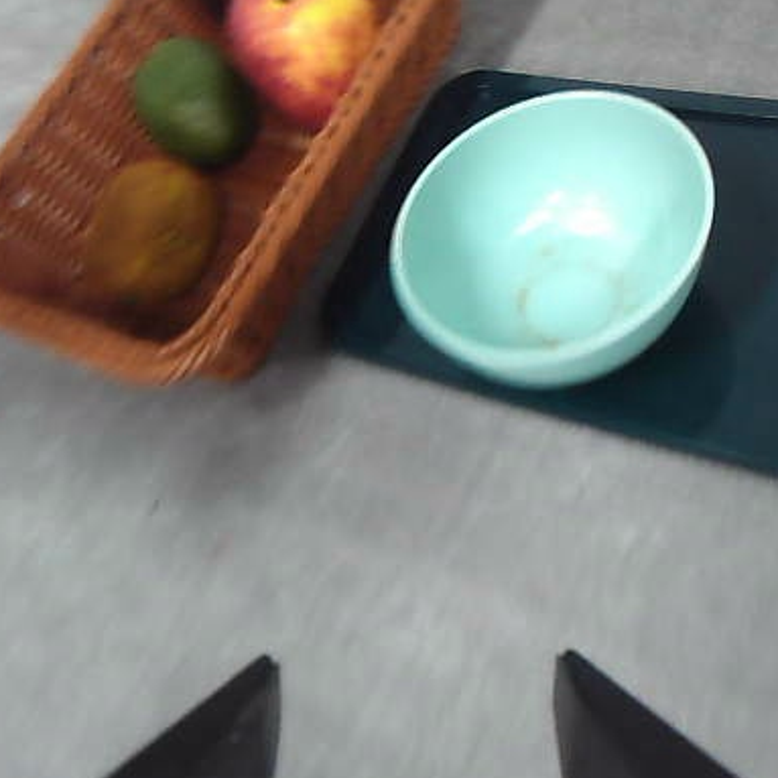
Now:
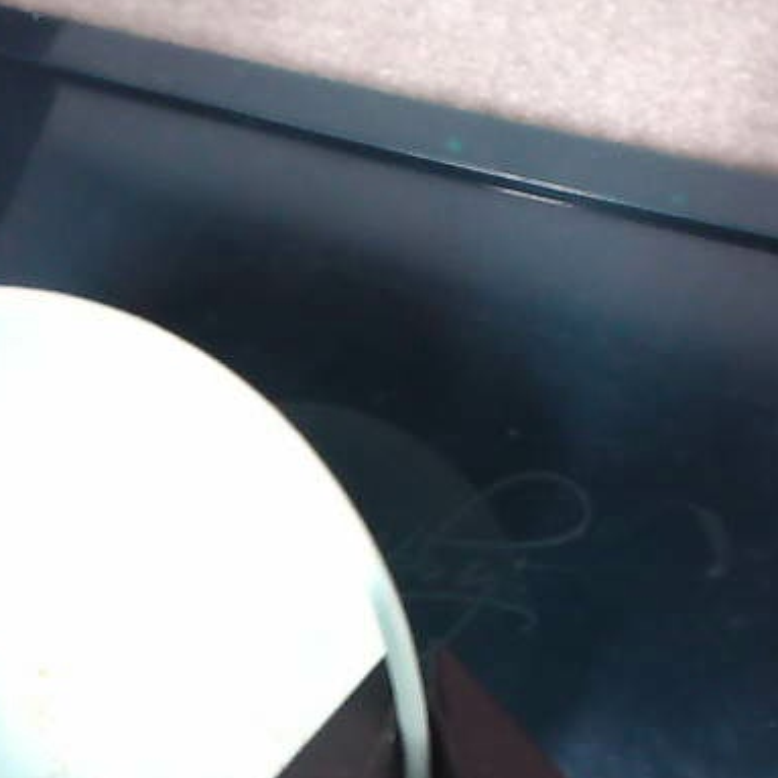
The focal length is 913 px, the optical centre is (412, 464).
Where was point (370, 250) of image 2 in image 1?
hidden
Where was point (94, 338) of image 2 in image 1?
[601, 116]
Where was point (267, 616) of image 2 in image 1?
[629, 256]
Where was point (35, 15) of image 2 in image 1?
[535, 80]
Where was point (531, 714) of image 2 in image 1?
[739, 299]
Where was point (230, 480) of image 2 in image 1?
[622, 200]
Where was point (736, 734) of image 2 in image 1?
out of view
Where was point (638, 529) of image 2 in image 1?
out of view
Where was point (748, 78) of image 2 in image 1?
out of view
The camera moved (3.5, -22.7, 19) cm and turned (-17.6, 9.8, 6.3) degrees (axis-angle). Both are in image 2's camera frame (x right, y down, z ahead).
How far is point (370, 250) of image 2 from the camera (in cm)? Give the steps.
In image 1: hidden, so can't triangulate
Estimated depth ≈ 16.5 cm
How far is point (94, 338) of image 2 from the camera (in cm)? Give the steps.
In image 1: (601, 116)
Lens distortion: small
Without the rotation = (601, 116) rotated by (17.6, -9.8, -6.3) degrees = (399, -264)
Shift in y = -264 - 338 = -602 px
Pixels from centre = -264 - 464 = -728 px
Depth = (focal length * move down - pixels from centre * move ahead) / shift = (913 * (-22.7) - (-728) * 19) / (-602) = (-20725.1 - (-13832)) / (-602) = -6893.1 / (-602) = 11.5 cm
